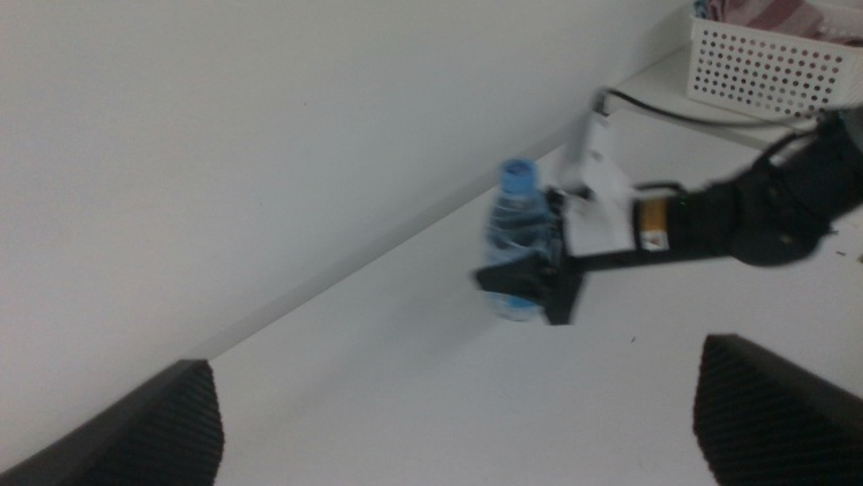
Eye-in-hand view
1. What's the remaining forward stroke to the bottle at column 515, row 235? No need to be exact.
Approx. 36 centimetres.
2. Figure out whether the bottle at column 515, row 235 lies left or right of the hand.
Right.
